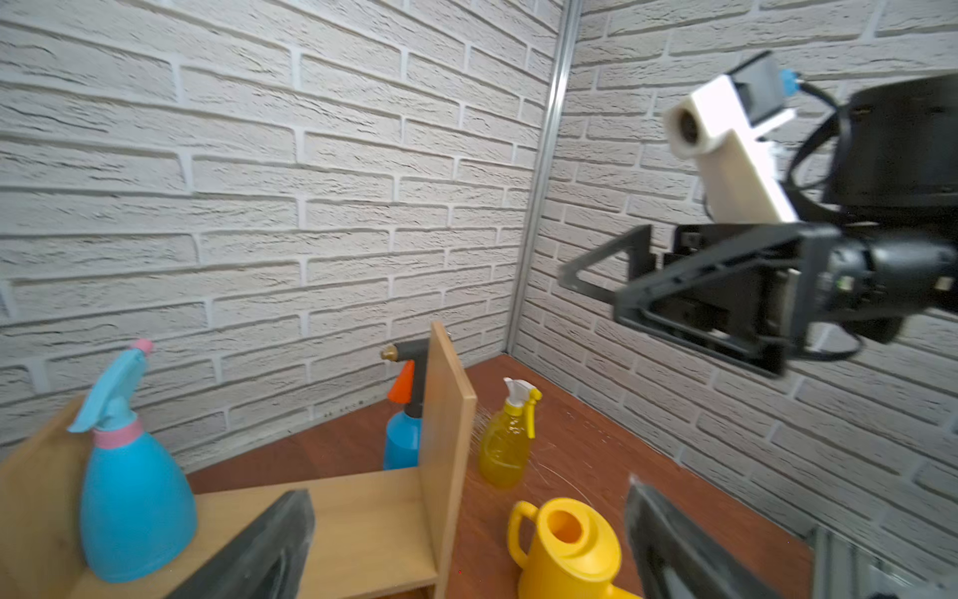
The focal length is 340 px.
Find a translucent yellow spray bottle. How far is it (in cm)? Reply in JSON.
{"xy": [510, 431], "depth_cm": 54.3}
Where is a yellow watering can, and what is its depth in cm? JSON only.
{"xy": [570, 564], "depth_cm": 35.8}
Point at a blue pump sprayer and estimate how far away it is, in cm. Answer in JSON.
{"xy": [137, 504], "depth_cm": 31.0}
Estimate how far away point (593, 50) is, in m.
0.752
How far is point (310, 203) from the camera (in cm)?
53.0
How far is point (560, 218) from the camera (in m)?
0.874
